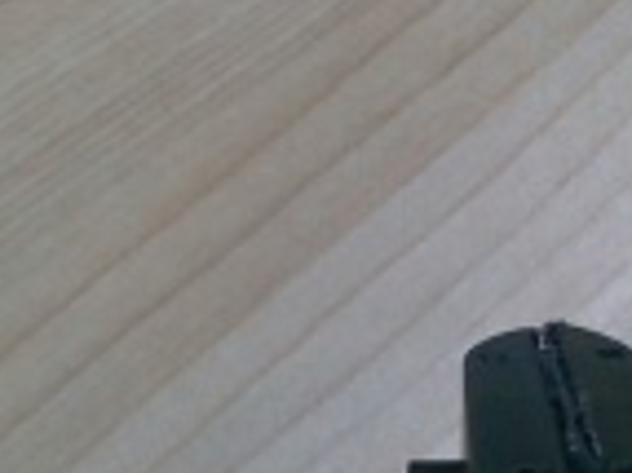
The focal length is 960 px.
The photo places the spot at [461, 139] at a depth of 156 mm.
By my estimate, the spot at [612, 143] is 151 mm from the camera.
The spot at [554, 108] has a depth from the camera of 156 mm.
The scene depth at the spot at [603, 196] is 147 mm.
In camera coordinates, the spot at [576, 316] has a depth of 139 mm.
